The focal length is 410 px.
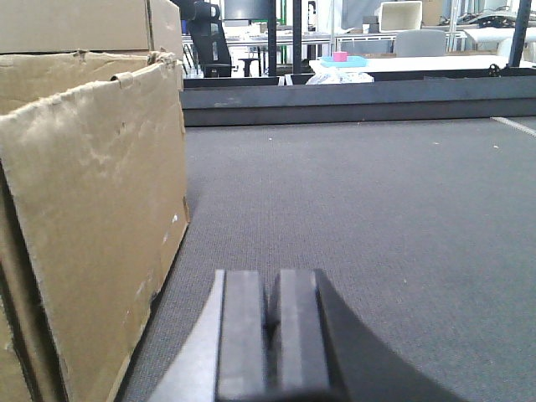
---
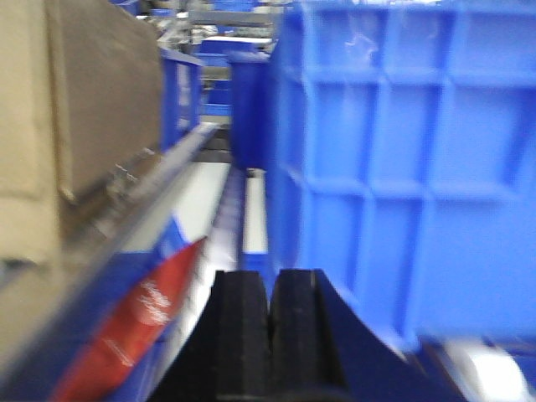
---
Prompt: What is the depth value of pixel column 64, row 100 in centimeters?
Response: 29.4

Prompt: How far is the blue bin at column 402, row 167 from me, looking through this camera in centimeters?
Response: 19.9

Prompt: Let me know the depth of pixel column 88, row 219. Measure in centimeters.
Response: 33.9

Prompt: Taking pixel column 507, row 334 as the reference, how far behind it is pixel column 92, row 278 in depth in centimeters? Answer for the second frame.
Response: 5.3

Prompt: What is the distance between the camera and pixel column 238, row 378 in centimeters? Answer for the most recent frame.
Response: 7.0

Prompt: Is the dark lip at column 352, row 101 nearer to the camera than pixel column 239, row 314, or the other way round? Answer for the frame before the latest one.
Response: pixel column 239, row 314

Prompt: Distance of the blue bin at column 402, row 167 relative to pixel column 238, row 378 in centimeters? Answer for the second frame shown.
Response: 15.3

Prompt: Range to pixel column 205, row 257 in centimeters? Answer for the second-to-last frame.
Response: 41.2

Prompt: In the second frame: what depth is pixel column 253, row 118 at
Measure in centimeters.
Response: 64.1

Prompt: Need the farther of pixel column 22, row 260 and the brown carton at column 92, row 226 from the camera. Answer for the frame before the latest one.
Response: brown carton at column 92, row 226

